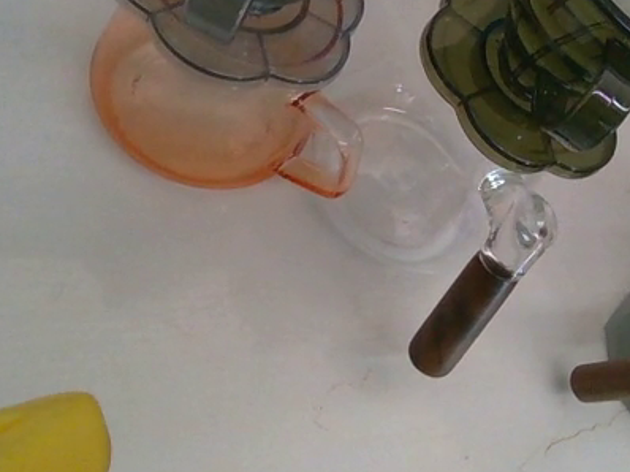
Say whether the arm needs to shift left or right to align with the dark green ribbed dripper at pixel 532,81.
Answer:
right
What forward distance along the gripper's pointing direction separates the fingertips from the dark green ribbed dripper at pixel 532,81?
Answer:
153 millimeters
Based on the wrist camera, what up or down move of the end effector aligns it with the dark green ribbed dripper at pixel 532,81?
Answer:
up 10 millimeters
